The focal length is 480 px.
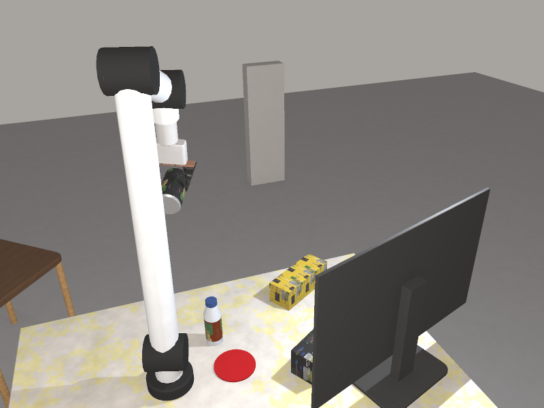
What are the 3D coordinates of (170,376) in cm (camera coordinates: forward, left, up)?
(111.0, 23.4, -39.7)

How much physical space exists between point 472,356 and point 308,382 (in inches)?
47.02

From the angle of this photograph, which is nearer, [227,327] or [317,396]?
[317,396]

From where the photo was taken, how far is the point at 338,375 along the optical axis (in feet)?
3.297

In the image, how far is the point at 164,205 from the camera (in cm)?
120.4

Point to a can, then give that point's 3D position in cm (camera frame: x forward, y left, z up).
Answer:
(173, 190), at (120.2, 24.5, 3.3)

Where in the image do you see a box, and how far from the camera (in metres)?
(296, 281), 1.399 metres

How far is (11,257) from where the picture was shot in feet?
6.379

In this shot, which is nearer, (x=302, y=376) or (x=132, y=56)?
(x=132, y=56)

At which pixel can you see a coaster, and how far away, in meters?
(234, 365), 1.203 meters

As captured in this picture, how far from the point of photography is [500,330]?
85.93 inches

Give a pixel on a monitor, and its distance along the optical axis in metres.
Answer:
(389, 307), 1.038 metres

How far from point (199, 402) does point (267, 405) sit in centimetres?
15.7

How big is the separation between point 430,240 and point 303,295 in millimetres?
499

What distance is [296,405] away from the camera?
1.098 meters

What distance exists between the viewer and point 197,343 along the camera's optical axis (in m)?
1.279

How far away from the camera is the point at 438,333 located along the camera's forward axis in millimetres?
2170

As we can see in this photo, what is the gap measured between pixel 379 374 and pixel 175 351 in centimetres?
49.1

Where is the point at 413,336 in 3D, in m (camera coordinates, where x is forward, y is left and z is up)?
(1.102, -0.324, -0.303)

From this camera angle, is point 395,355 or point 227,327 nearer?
point 395,355

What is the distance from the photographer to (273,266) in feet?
8.710
